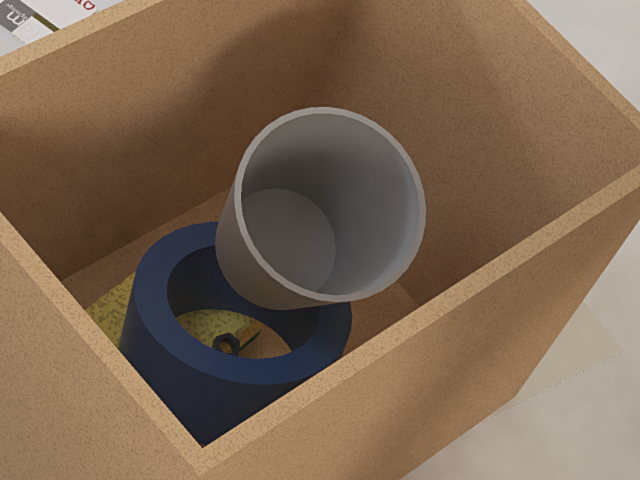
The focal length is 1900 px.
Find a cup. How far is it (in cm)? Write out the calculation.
Pixel: (320, 212)
Edge pixels: (220, 219), (423, 191)
Size in the image = √((423 − 220)² + (219 − 191)²) = 205 px
Actual size ≈ 9.5 cm
Distance = focal length × actual size ÷ size in the image = 1900 × 9.5 ÷ 205 = 88.0 cm
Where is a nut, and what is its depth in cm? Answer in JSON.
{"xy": [228, 340], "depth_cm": 96.7}
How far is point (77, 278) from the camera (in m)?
1.006
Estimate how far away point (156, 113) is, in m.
0.926
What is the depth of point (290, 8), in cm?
94.2
